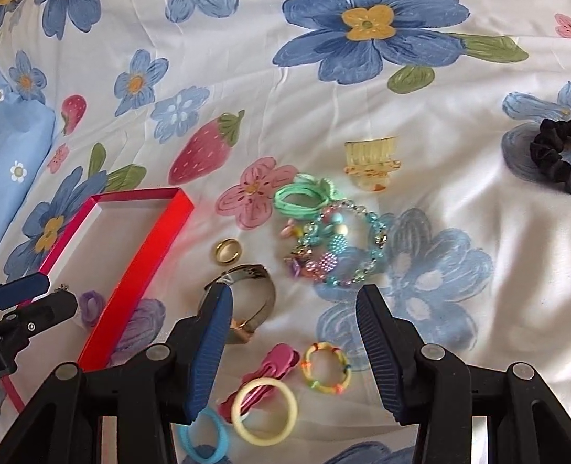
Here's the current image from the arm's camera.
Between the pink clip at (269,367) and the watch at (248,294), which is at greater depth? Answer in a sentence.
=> The watch is farther.
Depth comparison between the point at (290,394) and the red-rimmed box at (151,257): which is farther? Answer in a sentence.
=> I'd go with the red-rimmed box at (151,257).
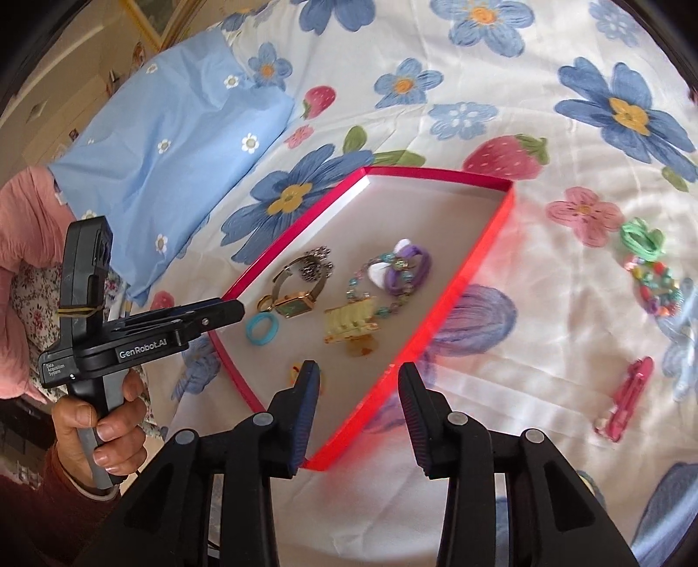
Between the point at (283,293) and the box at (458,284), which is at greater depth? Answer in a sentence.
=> The point at (283,293) is farther.
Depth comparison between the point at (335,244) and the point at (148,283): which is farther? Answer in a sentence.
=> I'd go with the point at (148,283).
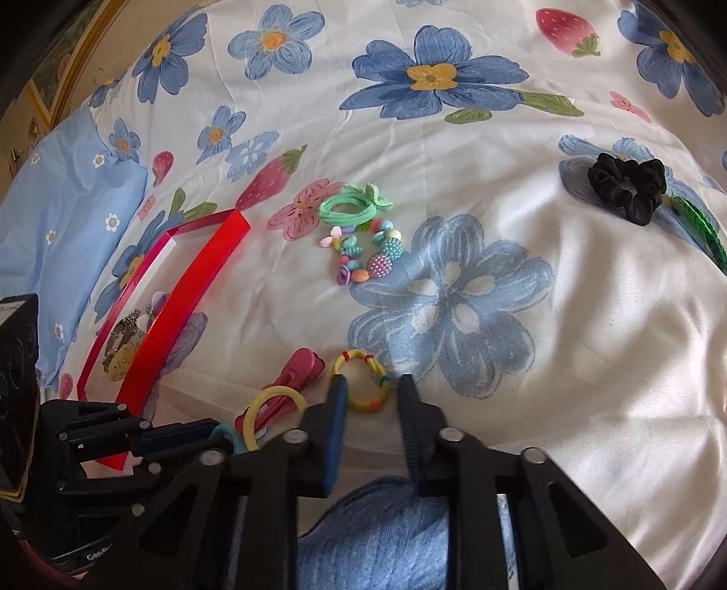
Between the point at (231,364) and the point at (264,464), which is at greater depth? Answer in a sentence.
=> The point at (231,364) is farther.
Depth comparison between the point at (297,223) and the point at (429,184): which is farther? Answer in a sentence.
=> I'd go with the point at (297,223).
